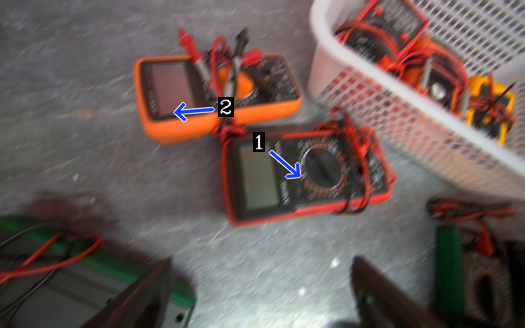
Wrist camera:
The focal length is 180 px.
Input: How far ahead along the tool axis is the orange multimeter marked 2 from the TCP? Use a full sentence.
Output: Along the gripper's pointing direction, the orange multimeter marked 2 lies ahead of the fingertips by 4.3 inches.
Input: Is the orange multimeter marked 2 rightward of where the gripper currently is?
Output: No.
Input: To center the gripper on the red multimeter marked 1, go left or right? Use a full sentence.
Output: To reach the red multimeter marked 1, the hand has to go right.
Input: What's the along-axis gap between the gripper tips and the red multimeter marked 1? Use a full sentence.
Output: Only counting the approach direction, the red multimeter marked 1 is forward of the fingertip plane by 4.2 inches.
